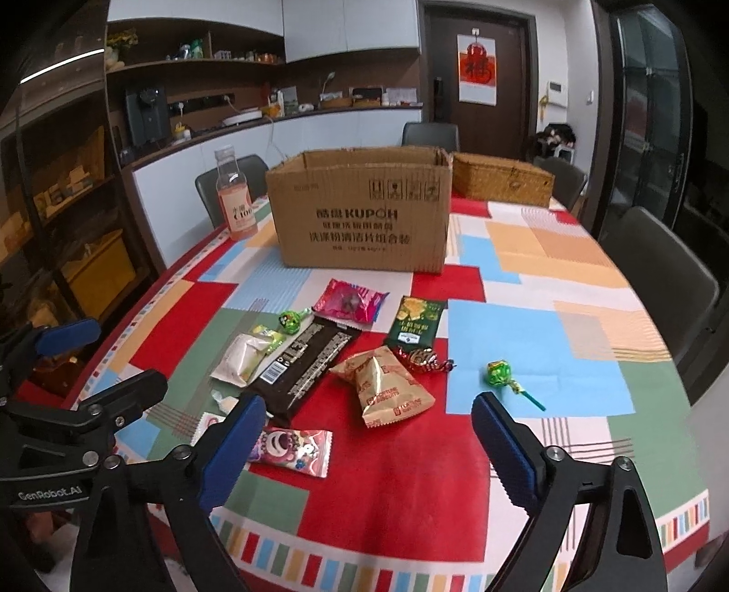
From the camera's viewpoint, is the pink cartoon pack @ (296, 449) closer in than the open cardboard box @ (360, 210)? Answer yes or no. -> yes
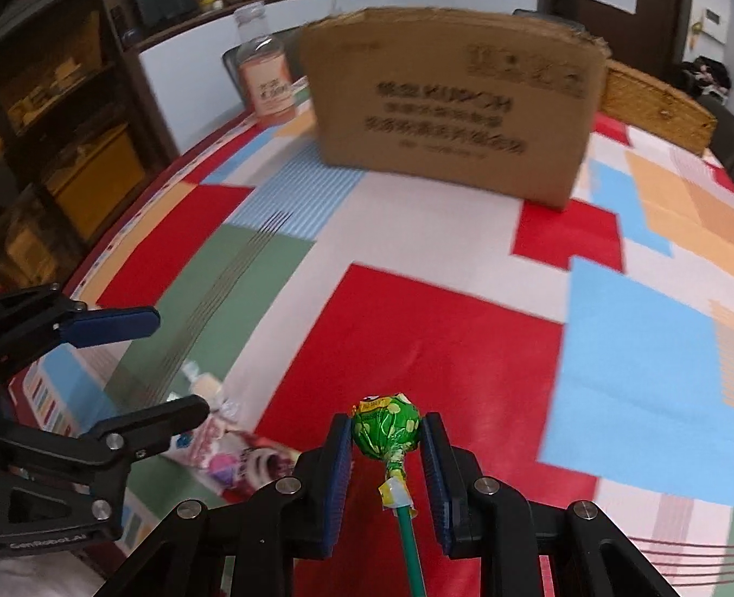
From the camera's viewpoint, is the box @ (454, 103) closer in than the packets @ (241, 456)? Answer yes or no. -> no
